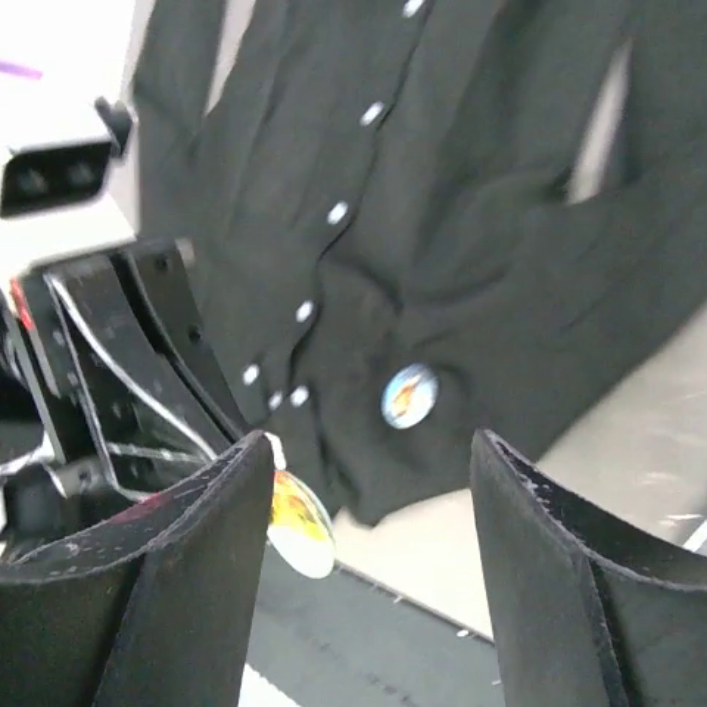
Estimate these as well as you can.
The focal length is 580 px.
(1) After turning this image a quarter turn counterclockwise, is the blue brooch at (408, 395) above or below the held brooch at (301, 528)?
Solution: above
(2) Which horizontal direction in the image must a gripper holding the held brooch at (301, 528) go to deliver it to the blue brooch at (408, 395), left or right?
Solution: right
